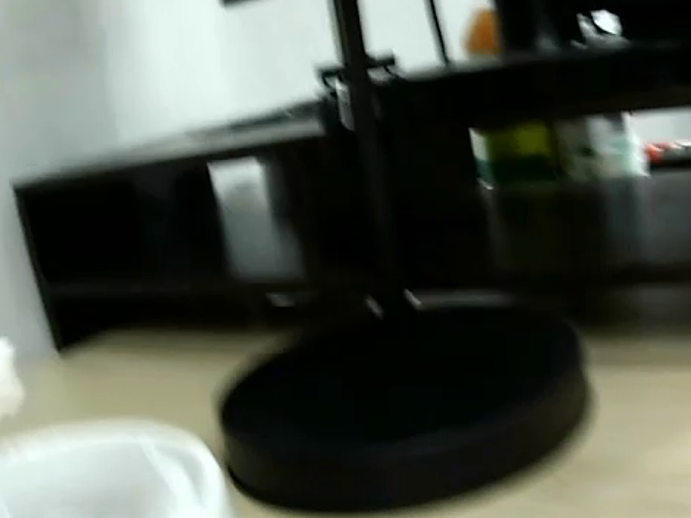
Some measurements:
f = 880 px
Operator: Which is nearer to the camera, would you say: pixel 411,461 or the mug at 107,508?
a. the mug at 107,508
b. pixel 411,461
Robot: a
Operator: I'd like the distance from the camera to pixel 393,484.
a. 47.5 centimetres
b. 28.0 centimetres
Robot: b
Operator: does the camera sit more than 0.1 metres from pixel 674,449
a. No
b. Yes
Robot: b
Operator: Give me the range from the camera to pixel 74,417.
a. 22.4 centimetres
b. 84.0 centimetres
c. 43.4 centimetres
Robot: c
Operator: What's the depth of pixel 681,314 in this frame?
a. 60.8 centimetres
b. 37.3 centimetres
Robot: b
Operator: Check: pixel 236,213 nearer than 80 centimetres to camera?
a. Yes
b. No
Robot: a
